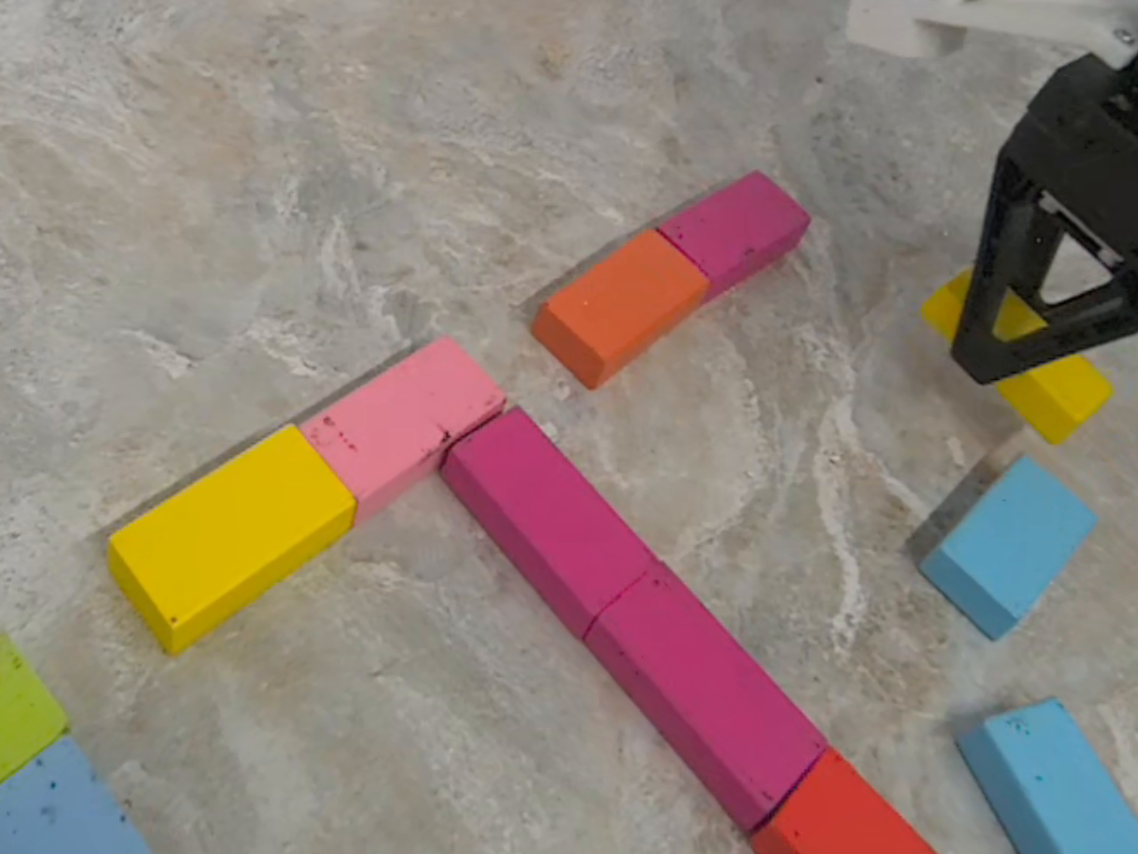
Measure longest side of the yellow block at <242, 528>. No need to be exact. 6 cm.
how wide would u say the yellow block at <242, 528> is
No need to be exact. 3 cm.
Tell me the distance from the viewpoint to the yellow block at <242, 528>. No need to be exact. 31 cm.
